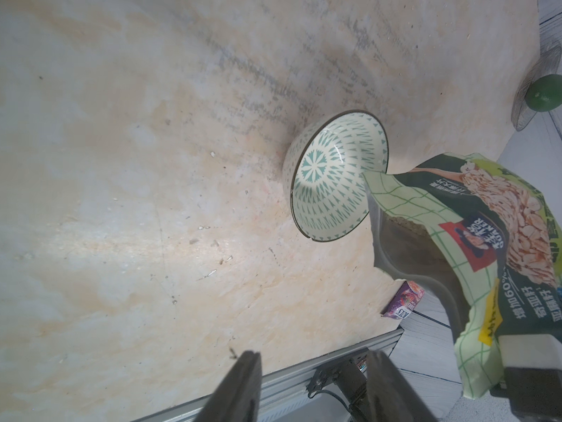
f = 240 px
Q: Pulling the oat bag located at (x=485, y=216) toward the side edge of the photo it's closest to: left or right? Return JSON.
A: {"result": "right"}
Q: Does a leftward nudge carry the oat bag located at (x=485, y=216) away from the centre or toward the centre of the image? Return JSON.
A: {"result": "toward the centre"}
